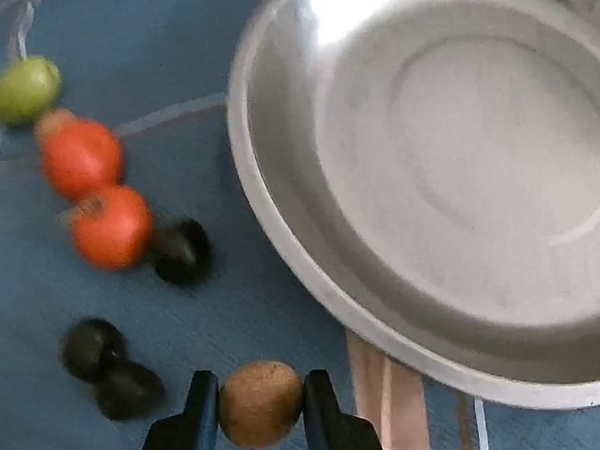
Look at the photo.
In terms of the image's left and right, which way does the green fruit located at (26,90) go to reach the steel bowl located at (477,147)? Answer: right
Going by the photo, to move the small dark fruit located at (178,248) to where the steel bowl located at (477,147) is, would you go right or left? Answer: right
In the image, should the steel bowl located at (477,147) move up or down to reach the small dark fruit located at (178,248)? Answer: down
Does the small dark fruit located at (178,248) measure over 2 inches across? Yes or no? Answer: no
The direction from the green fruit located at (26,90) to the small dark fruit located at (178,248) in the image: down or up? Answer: down
